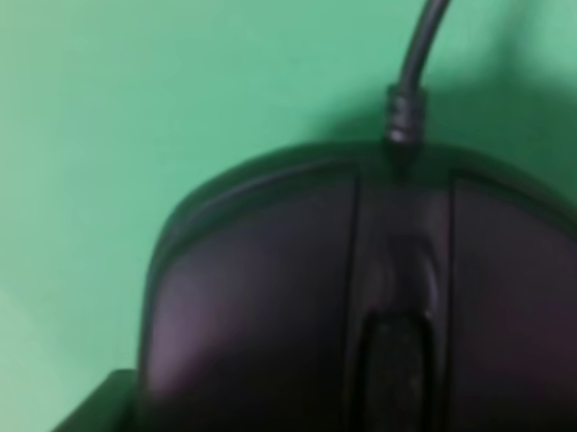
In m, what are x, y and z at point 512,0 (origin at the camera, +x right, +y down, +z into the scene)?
(0.033, -0.032, 0.124)

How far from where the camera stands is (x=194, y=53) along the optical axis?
132mm

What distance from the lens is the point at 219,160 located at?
0.454 ft

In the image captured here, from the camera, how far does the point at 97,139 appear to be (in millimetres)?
139

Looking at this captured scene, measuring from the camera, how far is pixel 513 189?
0.327 feet

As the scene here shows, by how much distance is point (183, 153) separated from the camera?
139 millimetres

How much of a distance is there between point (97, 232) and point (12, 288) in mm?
19

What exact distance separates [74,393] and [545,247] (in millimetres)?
97

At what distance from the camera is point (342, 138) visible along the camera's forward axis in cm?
13.5

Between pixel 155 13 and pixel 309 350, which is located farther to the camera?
pixel 155 13

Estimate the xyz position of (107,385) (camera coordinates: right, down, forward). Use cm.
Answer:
(-2.4, 2.3, 11.6)

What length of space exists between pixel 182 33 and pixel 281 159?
37 mm

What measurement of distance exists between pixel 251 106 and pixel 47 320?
5.5 cm

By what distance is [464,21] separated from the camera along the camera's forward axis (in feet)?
0.412

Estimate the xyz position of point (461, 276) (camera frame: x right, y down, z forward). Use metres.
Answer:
(0.020, 0.007, 0.096)

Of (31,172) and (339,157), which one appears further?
(31,172)

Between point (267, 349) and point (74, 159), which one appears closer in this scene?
point (267, 349)

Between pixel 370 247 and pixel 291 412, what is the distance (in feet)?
0.067

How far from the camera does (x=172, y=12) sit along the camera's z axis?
0.424 feet

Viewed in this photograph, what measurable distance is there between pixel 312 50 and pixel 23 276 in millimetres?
64

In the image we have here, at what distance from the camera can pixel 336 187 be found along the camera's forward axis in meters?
0.098
